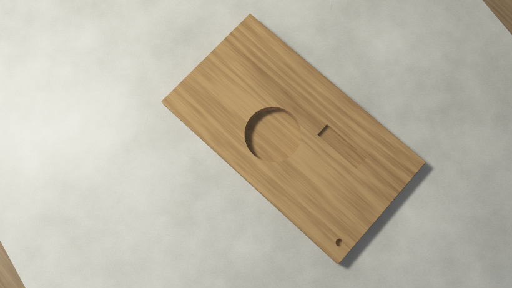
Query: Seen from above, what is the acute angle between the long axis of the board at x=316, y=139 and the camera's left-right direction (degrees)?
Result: 43°
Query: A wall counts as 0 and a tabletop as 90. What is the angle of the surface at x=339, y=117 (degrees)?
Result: 90°
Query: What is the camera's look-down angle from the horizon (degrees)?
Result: 77°
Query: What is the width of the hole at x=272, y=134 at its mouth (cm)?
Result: 5 centimetres
